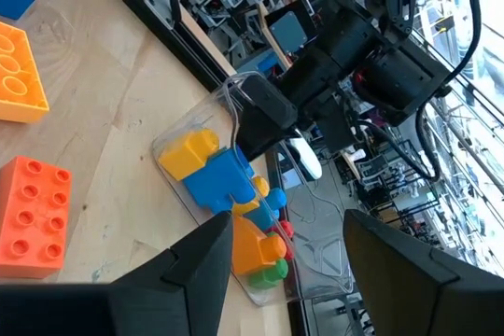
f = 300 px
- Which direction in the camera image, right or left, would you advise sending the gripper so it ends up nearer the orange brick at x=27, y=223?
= left
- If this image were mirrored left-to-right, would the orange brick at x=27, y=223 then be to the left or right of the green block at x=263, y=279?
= right
